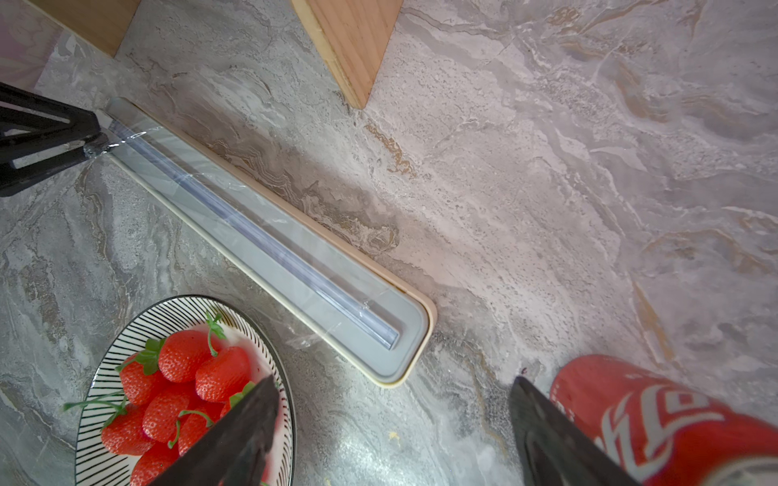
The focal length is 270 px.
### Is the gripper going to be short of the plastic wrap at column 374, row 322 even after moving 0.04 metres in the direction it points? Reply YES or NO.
YES

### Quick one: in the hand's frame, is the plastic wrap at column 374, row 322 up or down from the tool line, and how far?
2.8 centimetres down

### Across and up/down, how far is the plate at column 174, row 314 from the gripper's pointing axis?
19.0 centimetres to the left and 7.5 centimetres down

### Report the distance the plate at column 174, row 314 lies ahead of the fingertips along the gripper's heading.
12.1 centimetres

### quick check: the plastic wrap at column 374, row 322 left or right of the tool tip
left

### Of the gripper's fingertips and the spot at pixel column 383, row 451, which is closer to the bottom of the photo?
the spot at pixel column 383, row 451

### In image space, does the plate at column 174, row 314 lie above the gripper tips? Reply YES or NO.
YES

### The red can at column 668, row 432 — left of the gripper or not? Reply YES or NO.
NO

